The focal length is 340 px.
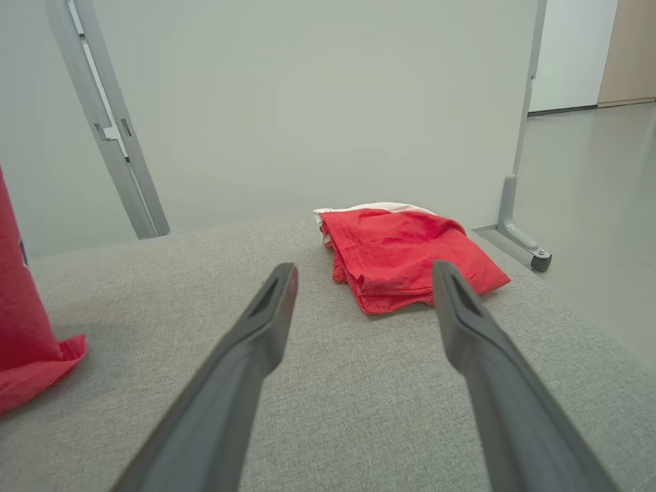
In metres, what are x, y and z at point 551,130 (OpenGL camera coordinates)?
(1.775, 0.916, -2.521)

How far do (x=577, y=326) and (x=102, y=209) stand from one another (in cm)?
88.8

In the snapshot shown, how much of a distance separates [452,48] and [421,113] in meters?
0.161

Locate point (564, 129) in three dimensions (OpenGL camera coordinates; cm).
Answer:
(188.5, 93.3, -252.6)

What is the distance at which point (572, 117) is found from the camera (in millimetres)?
2855

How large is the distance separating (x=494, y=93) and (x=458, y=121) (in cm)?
12.0

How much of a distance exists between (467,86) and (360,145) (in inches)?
12.48

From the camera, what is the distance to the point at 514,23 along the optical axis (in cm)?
78.1

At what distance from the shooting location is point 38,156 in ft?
2.291

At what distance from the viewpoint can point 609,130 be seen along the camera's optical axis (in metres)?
2.389

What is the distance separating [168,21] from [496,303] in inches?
29.76

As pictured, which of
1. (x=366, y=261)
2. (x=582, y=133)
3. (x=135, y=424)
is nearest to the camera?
(x=135, y=424)

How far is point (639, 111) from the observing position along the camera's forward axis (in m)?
2.883

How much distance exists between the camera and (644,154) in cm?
182.2

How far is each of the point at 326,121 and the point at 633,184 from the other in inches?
62.68

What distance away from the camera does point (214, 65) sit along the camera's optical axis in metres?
0.698

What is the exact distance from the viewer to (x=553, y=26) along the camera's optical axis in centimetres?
270.5

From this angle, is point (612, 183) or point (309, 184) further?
point (612, 183)

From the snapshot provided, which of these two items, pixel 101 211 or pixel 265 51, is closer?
pixel 265 51

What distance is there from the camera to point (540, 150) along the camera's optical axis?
6.744 ft

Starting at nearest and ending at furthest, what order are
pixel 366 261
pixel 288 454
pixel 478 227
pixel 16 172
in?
pixel 288 454
pixel 366 261
pixel 16 172
pixel 478 227

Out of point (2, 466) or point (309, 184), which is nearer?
point (2, 466)

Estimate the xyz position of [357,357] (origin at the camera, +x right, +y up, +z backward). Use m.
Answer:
(0.024, -0.088, -0.265)
